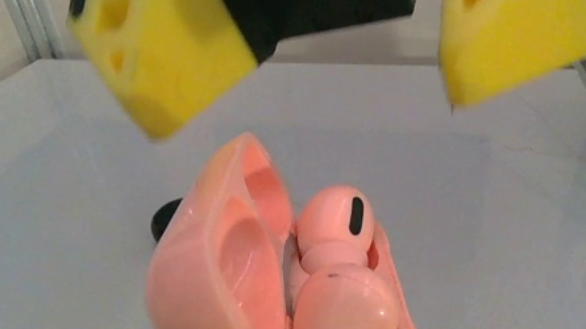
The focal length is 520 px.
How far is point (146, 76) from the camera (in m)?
0.121
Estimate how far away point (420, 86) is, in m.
0.571
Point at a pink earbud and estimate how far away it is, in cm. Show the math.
Pixel: (346, 315)
Edge pixels: (299, 288), (391, 288)
Span in pixels = 391 - 299 = 92 px
Physical span ≈ 1.3 cm
Distance from the camera = focal length * physical span / span in pixels = 520 * 1.3 / 92 = 7.3 cm
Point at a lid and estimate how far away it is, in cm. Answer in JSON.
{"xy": [215, 282], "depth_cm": 6.0}
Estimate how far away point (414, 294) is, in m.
0.318
